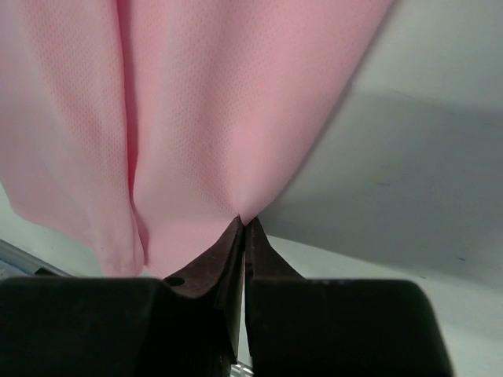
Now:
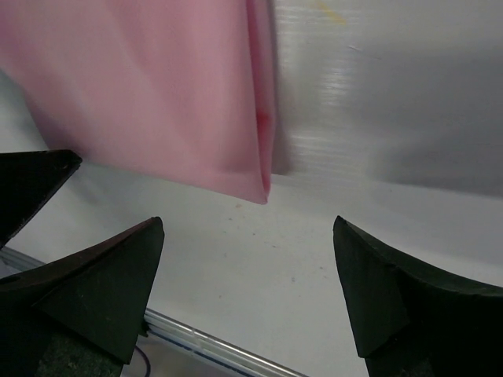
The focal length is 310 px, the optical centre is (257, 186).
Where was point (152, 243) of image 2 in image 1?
on the gripper
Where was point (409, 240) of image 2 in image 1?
out of view
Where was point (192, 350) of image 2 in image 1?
out of view
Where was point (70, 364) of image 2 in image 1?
on the gripper
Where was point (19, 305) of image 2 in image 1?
on the gripper
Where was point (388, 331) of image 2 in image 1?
on the gripper
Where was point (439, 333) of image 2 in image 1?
on the gripper
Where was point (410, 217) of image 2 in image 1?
out of view
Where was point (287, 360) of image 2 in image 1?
out of view
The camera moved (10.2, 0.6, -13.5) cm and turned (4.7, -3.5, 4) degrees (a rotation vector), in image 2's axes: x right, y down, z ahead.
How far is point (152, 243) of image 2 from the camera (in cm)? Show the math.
In image 1: it moves with the camera, so can't triangulate
Depth by eye ≈ 13.4 cm
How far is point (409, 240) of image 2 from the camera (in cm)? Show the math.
In image 1: out of view, so can't triangulate
Depth by eye ≈ 17.7 cm
